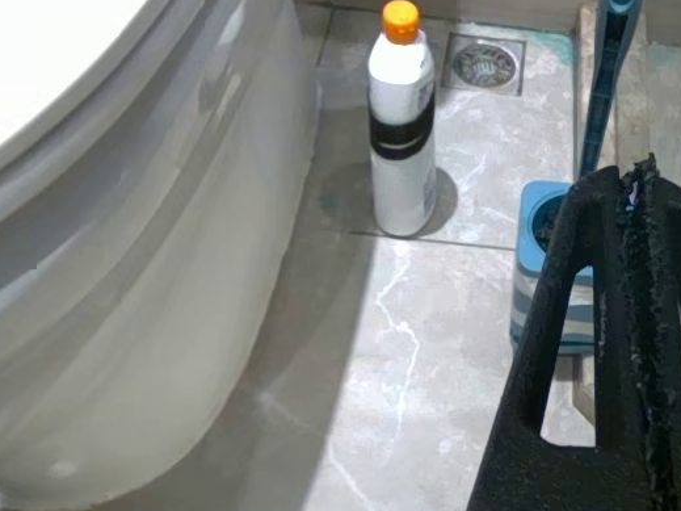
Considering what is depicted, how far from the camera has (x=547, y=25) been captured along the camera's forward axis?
1.065 metres

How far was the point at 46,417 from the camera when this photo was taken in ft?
1.949

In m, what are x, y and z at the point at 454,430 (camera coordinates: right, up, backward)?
(0.108, -0.164, -0.798)

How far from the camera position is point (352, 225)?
3.053 feet

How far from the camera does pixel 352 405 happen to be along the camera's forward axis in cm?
82.0

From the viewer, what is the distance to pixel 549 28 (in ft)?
3.506

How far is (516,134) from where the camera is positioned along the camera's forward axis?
0.992 m

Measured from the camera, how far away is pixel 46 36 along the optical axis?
1.558ft

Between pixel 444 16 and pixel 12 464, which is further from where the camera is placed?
pixel 444 16

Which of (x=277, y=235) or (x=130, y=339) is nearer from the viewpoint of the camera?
(x=130, y=339)

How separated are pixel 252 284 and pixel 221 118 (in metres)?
0.321

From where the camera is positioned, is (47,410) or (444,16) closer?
(47,410)

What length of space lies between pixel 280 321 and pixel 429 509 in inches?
9.42

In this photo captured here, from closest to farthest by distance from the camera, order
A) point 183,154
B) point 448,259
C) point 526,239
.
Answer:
point 183,154 < point 526,239 < point 448,259

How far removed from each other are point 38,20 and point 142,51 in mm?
50

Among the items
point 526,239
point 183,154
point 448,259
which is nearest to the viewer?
point 183,154

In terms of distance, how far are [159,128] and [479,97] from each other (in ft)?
1.959

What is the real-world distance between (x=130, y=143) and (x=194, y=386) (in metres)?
0.330

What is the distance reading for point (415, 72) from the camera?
76.0 centimetres

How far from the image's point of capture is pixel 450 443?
79.2 centimetres

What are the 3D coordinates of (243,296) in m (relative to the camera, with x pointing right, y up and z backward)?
(-0.086, -0.038, -0.843)

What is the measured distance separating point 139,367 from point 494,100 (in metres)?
0.553

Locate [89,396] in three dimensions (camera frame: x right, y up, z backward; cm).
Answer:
(-16.4, -9.5, -63.2)
